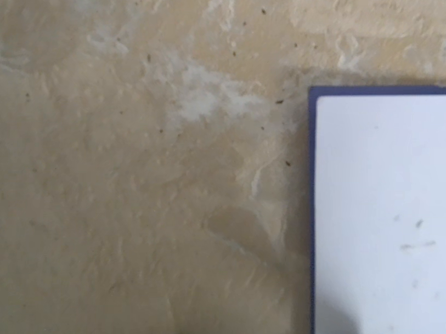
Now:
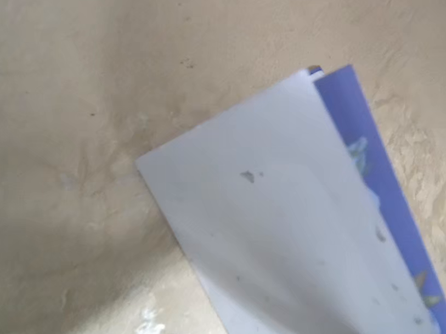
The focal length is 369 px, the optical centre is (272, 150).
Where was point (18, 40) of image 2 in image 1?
out of view
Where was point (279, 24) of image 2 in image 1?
out of view
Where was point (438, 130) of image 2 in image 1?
out of view
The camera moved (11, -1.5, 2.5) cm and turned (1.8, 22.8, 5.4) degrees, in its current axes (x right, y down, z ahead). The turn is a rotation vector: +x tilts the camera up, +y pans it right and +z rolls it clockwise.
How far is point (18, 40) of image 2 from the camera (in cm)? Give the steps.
Match in image 1: out of view, so can't triangulate
Estimated depth ~ 10.6 cm
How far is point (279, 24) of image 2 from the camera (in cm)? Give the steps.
Match in image 1: out of view, so can't triangulate
Estimated depth ~ 15.0 cm
